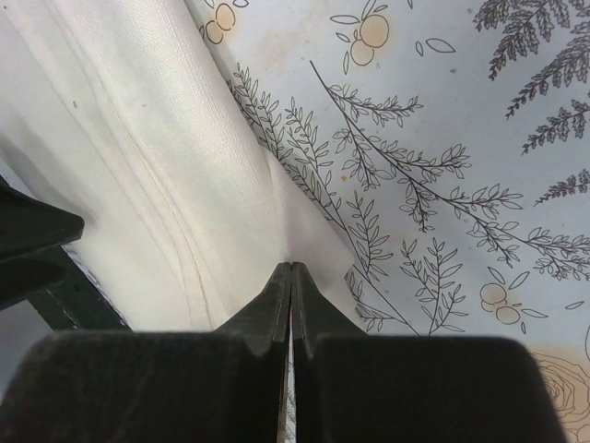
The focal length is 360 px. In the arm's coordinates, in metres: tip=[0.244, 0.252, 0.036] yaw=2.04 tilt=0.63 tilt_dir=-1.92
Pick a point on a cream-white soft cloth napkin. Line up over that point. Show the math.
Cream-white soft cloth napkin: at (125, 133)
Going straight down, the gripper lands at: (315, 248)
Offset right in the picture ≈ -0.097 m
Offset up in the picture ≈ 0.047 m
Picture right, in the arm's axes = (cos(yaw), sin(yaw)) = (cos(2.04), sin(2.04)) = (-0.452, 0.892)
Picture up, in the arm's axes = (-sin(yaw), cos(yaw)) = (-0.892, -0.452)
Move = offset right * picture right + offset up * picture up = -0.097 * (-0.452, 0.892) + 0.047 * (-0.892, -0.452) = (0.002, -0.108) m
Target = tip + move = (0.244, 0.252) + (0.002, -0.108) = (0.246, 0.144) m
Length of the move = sqrt(0.002^2 + (-0.108)^2) = 0.108 m
Lined up already (within 0.02 m)? 0.108 >= 0.02, so no
